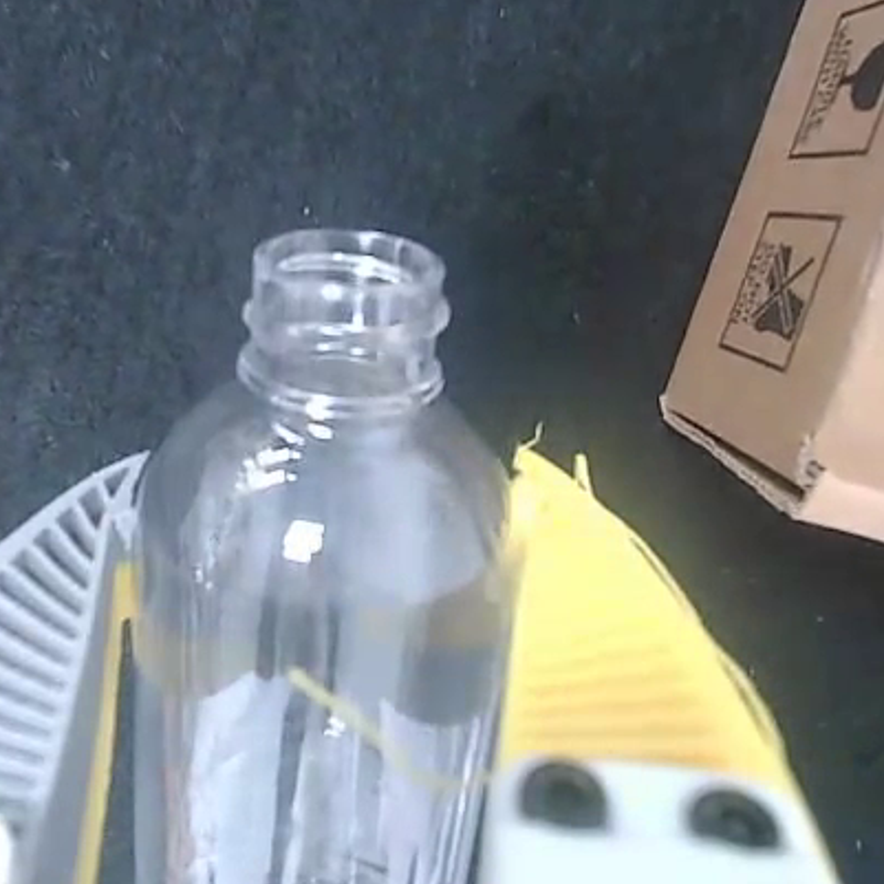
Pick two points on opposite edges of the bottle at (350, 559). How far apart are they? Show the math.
True size ≈ 4.2 cm
Opposite edges: (135, 559), (510, 559)
Size in pixels = 510 - 135 = 375 px
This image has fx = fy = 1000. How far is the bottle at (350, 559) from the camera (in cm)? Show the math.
Distance = focal length * true size / size in pixels = 1000 * 4.2 / 375 = 11.2 cm
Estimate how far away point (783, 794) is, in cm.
7.8
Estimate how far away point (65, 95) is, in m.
0.168
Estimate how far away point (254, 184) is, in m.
0.171
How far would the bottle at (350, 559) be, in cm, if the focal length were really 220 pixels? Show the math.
Distance = focal length * true size / size in pixels = 220 * 4.2 / 375 = 2.5 cm
